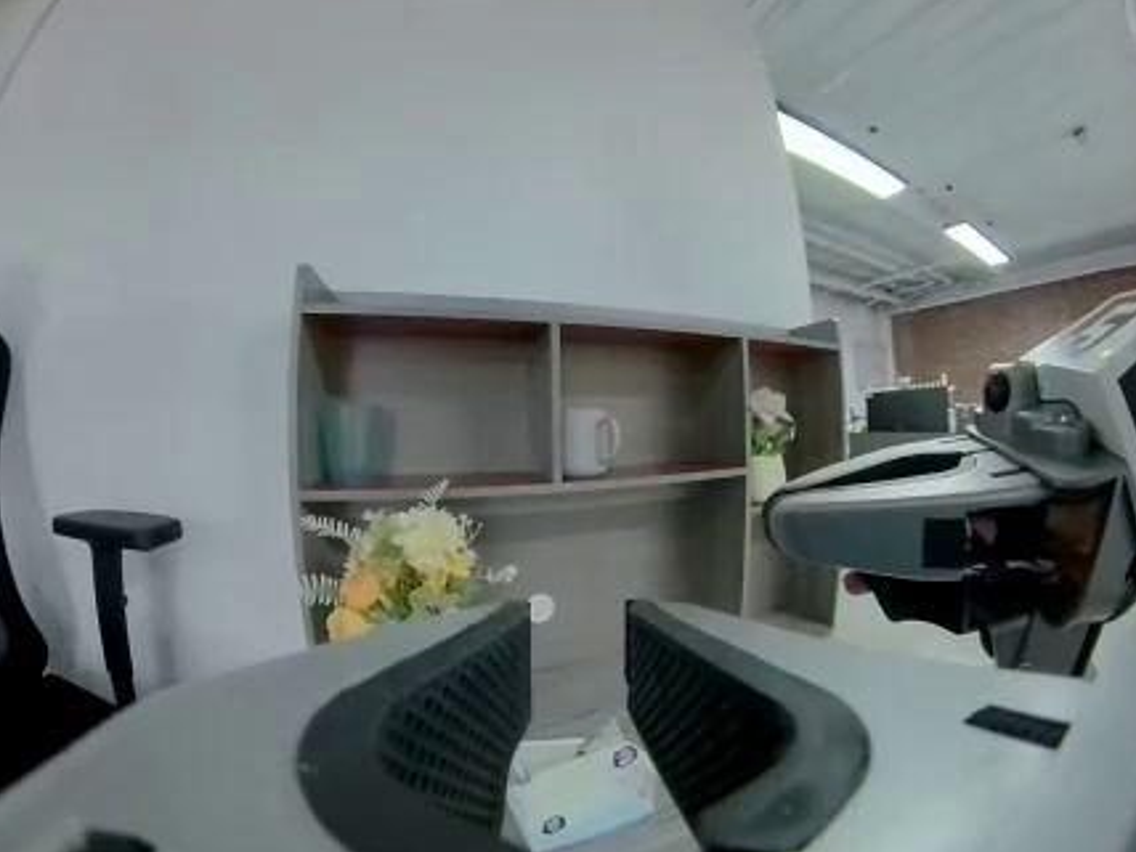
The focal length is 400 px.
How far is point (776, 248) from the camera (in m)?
0.809
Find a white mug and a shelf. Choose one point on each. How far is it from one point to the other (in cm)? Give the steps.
White mug: pixel (593, 433), depth ≈ 53.2 cm
Shelf: pixel (548, 489), depth ≈ 48.8 cm
Gap across the image ≈ 8.8 cm
Depth gap = 53.2 - 48.8 = 4.4 cm
Total distance = √(gap across the image² + depth gap²) = √(8.8² + 4.4²) = 9.8 cm
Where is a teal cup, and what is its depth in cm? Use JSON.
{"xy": [351, 439], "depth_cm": 46.8}
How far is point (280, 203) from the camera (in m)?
0.500
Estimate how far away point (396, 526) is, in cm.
34.0
